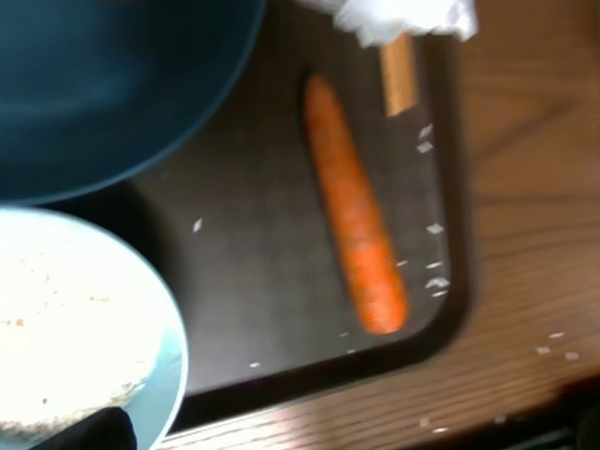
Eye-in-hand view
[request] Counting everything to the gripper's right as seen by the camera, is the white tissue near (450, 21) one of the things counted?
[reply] yes
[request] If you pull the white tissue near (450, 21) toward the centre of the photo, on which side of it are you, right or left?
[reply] left
